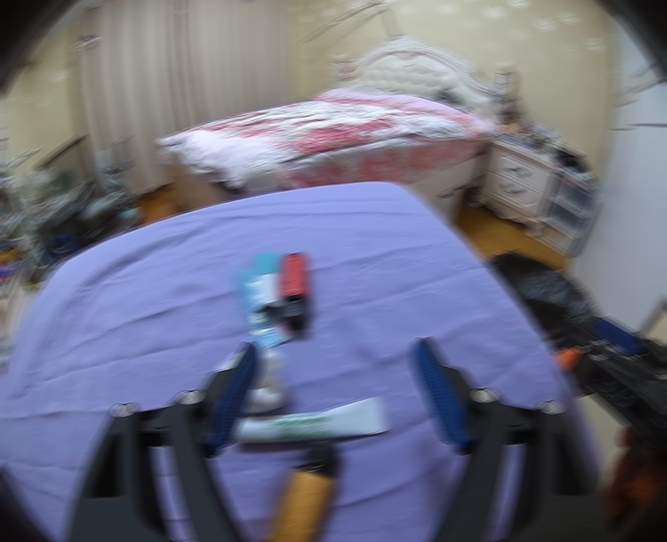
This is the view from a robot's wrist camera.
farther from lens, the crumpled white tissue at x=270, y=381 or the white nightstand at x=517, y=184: the white nightstand
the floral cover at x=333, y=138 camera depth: 669 millimetres
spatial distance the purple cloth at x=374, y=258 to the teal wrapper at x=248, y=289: 126 millimetres
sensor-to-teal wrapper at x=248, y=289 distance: 218 millimetres
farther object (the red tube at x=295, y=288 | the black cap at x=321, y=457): the red tube
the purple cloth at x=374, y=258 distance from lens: 255 millimetres
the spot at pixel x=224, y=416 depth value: 69 millimetres
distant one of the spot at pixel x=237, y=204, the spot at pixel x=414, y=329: the spot at pixel x=237, y=204
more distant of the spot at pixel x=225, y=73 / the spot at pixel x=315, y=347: the spot at pixel x=225, y=73
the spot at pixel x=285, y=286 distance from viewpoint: 207 millimetres
